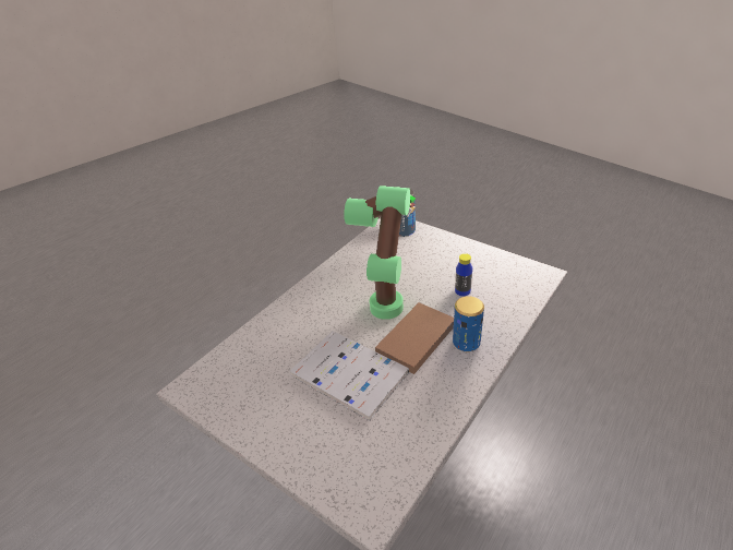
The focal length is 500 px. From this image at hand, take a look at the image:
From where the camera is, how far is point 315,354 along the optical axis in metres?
1.17

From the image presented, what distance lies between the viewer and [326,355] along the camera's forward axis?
3.812ft

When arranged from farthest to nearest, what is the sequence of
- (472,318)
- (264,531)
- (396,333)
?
(264,531) → (396,333) → (472,318)

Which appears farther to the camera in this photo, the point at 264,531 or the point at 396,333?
the point at 264,531

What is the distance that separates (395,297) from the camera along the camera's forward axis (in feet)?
4.13

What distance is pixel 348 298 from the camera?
1.34 metres

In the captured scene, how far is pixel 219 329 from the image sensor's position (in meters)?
2.23

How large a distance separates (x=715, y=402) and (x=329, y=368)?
1.50m

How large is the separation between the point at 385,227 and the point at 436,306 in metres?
0.26

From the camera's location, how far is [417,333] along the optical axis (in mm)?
1182

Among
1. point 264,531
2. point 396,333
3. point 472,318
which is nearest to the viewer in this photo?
point 472,318

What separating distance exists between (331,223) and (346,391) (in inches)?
73.36

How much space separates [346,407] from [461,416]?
243 mm

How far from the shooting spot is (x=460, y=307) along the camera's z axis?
1102 millimetres

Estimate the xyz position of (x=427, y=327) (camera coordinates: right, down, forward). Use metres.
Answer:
(0.146, 0.128, 1.194)

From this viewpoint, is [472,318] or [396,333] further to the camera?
[396,333]

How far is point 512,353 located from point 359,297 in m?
0.42

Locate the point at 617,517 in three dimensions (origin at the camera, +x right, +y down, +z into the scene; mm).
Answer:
(756, 731, 1464)

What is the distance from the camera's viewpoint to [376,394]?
106.3 cm

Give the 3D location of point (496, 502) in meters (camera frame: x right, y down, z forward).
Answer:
(0.405, 0.708, 1.532)

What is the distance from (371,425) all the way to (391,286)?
1.130 ft

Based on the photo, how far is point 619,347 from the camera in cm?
197.9

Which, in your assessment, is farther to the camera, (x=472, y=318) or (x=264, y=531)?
(x=264, y=531)
